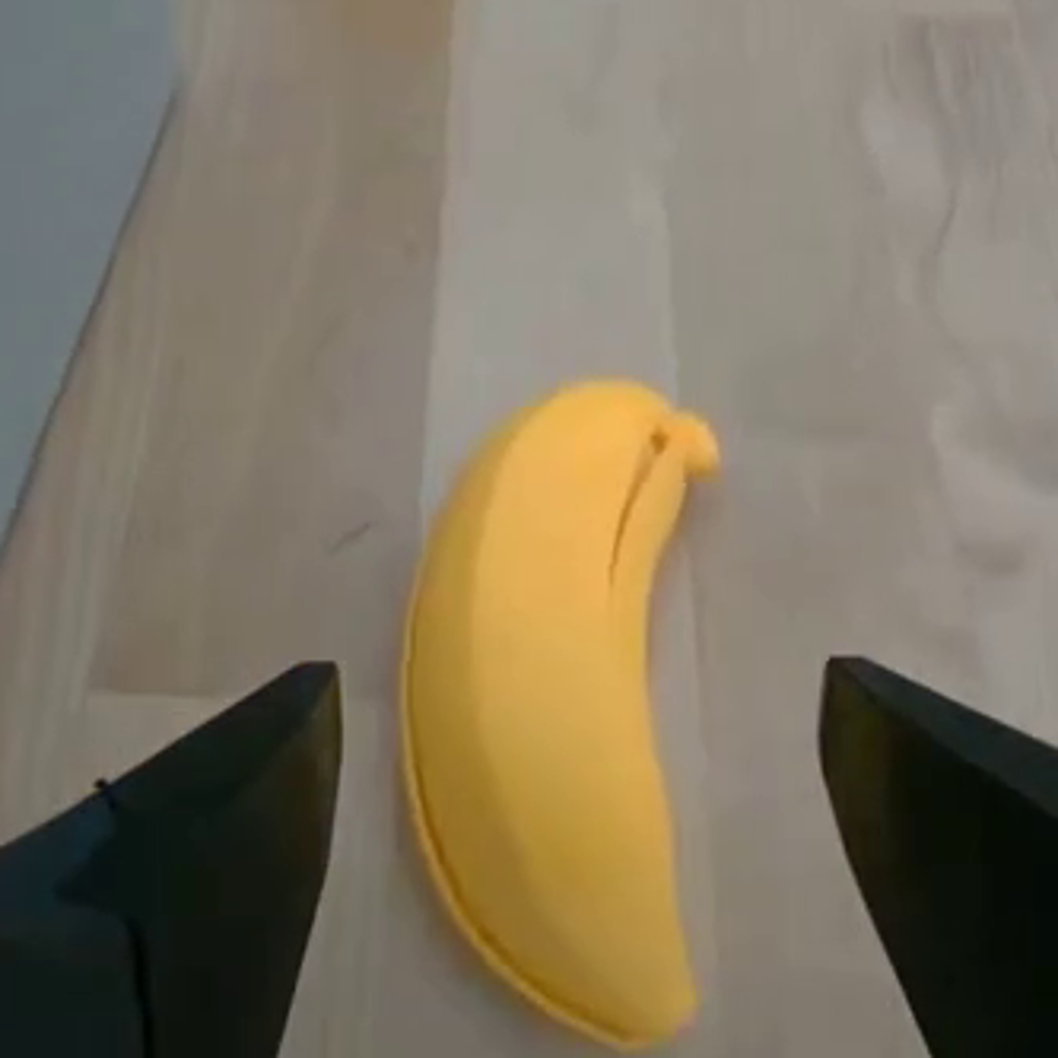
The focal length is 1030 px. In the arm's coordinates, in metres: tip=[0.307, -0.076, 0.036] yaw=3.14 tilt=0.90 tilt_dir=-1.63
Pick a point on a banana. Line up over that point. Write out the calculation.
Banana: pixel (551, 713)
Spot straight below the gripper: (554, 754)
Error right in the picture ~ 0.000 m
Error up in the picture ~ 0.006 m
Picture right, in the arm's axes = (cos(yaw), sin(yaw)) = (cos(3.14), sin(3.14)) = (-1.000, 0.002)
Picture up, in the arm's axes = (-sin(yaw), cos(yaw)) = (-0.002, -1.000)
Move = error right * picture right + error up * picture up = 0.000 * (-1.000, 0.002) + 0.006 * (-0.002, -1.000) = (0.000, -0.006) m
New position = tip + move = (0.307, -0.076) + (0.000, -0.006) = (0.307, -0.082) m
Length of the move = sqrt(0.000**2 + (-0.006)**2) = 0.006 m
Lined up already (within 0.02 m)? 0.006 < 0.02, so yes
